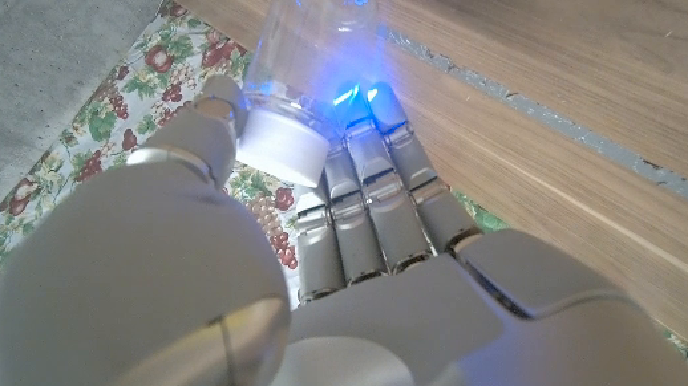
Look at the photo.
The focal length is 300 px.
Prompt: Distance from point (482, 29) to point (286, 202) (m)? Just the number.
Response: 0.428

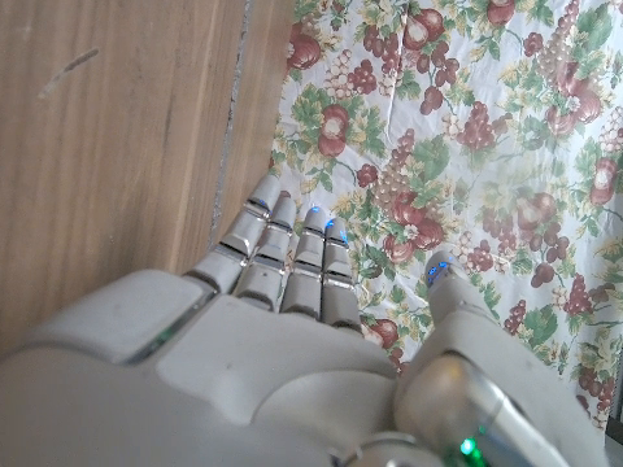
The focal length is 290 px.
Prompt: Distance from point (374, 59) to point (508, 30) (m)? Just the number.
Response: 0.278

